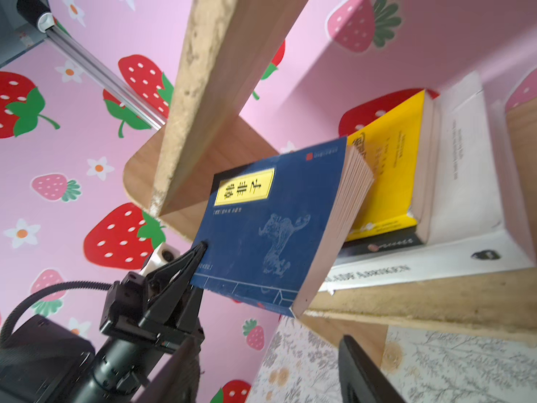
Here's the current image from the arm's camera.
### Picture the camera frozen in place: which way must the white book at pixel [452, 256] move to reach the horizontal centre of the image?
Left.

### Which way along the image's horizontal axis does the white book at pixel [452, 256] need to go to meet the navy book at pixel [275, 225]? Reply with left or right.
Left.

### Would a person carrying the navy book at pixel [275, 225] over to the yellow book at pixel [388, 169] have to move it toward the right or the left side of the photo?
Right.

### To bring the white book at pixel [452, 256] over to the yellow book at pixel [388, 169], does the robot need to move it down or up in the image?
Up.

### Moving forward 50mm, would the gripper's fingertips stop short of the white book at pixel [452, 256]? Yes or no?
Yes.

